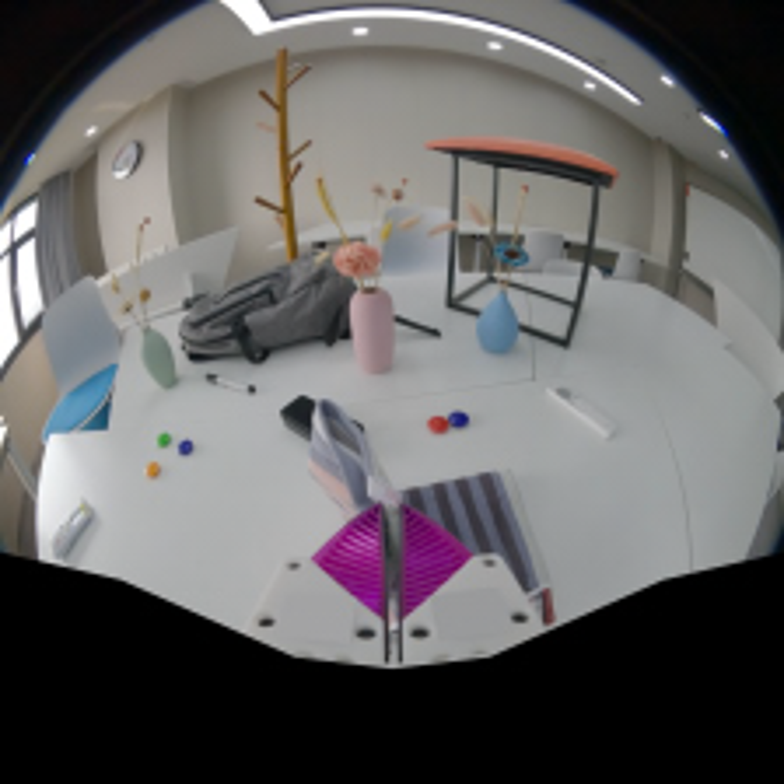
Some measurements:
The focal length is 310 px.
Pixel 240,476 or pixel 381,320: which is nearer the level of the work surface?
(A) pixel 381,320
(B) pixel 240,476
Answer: B
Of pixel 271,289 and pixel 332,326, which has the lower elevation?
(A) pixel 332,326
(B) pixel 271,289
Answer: A
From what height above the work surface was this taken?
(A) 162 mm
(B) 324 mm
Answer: B
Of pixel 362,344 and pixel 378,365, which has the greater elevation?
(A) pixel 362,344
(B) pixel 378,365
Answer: A
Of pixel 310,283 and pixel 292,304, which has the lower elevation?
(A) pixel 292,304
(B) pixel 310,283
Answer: A
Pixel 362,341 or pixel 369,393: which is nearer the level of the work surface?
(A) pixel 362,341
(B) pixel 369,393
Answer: B
